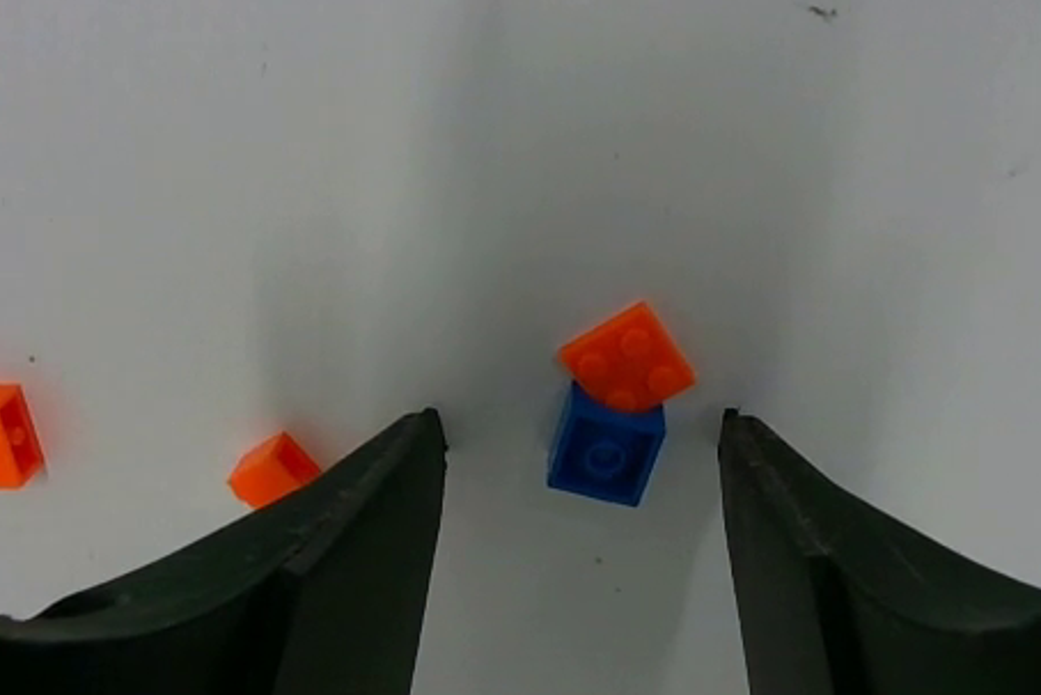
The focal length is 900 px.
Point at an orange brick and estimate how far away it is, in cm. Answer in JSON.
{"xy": [274, 469], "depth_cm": 14.7}
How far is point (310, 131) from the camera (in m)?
0.13
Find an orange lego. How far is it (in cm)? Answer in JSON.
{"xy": [624, 361], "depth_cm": 14.2}
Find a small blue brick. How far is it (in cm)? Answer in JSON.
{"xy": [604, 453], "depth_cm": 14.6}
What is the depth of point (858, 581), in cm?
7.8
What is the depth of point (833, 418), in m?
0.15
